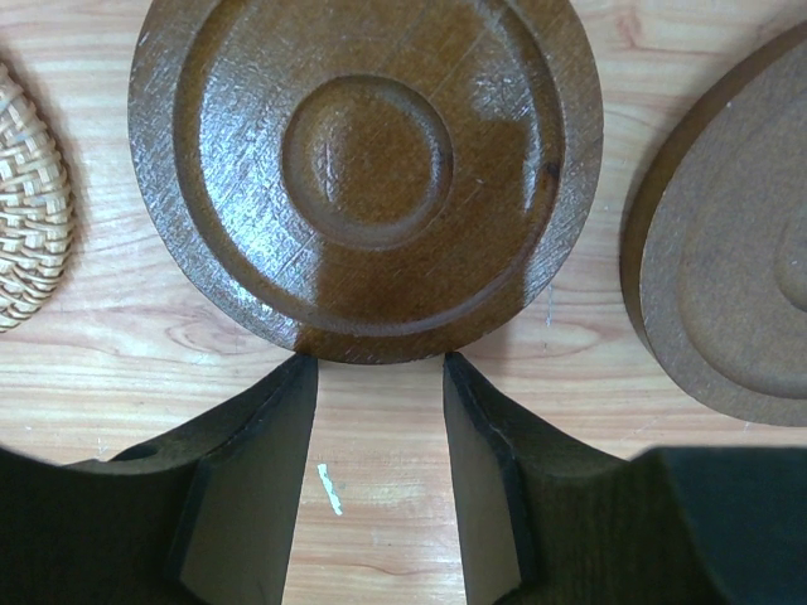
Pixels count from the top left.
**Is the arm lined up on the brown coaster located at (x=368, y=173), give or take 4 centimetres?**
no

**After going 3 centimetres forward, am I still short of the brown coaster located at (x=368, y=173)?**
no

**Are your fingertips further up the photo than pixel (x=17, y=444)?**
yes

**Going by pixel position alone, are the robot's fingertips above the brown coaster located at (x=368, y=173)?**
no

